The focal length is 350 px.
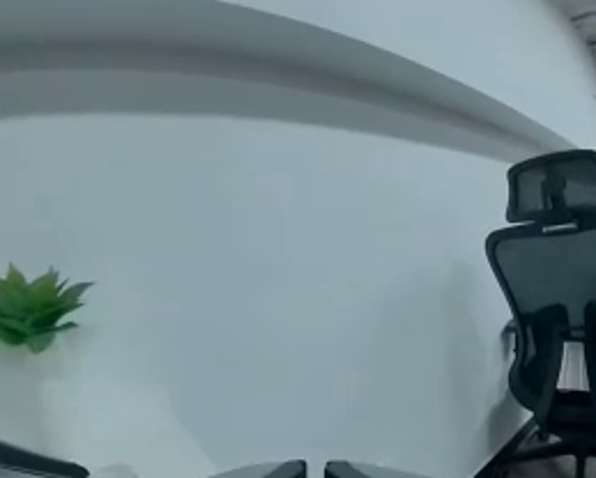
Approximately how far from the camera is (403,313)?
0.912m

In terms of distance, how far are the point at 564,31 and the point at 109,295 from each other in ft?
11.118

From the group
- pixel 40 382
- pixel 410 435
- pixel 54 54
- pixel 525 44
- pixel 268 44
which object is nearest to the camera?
pixel 40 382

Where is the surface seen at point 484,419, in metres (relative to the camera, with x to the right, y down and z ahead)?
(0.697, 0.665, 1.088)

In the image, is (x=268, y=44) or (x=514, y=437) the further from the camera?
(x=514, y=437)

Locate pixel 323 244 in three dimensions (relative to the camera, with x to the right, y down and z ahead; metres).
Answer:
(0.057, 0.013, 0.797)

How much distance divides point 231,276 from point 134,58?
463 mm

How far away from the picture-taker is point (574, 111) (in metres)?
1.817

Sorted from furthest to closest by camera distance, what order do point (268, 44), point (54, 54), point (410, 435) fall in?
point (410, 435)
point (268, 44)
point (54, 54)

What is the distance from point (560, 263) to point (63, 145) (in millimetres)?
1200

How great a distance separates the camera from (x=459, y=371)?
1026 mm

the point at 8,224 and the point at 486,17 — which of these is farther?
the point at 486,17

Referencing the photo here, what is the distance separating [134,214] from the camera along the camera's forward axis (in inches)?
23.26

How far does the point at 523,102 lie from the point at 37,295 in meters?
1.665

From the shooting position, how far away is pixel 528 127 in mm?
1375

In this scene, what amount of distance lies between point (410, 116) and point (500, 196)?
586mm

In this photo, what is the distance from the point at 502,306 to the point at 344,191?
2.877ft

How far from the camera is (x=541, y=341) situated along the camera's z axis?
3.144ft

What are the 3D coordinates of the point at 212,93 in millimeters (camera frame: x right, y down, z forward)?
(-175, -301, 699)

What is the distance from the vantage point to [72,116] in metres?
0.552

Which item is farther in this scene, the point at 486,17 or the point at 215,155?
the point at 486,17

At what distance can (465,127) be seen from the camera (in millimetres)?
1227

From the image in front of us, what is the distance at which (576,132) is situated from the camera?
174.8cm
